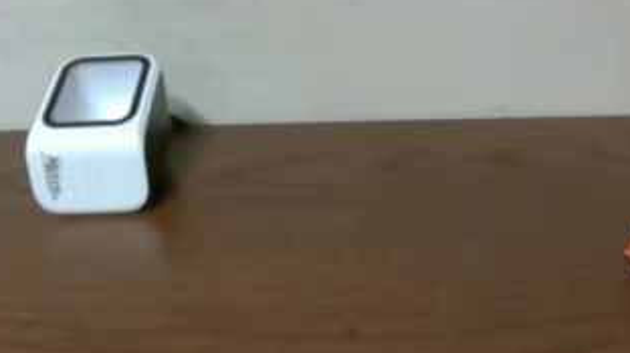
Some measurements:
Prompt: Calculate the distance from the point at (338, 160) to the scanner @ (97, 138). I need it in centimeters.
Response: 19.5 cm

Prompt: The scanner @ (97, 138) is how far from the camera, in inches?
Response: 18.1 in

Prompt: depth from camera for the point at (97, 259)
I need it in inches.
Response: 17.4 in

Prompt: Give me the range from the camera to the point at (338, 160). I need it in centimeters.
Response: 55.4 cm

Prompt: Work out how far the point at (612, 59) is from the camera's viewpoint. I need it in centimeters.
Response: 57.7 cm

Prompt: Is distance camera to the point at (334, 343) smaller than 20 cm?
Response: no

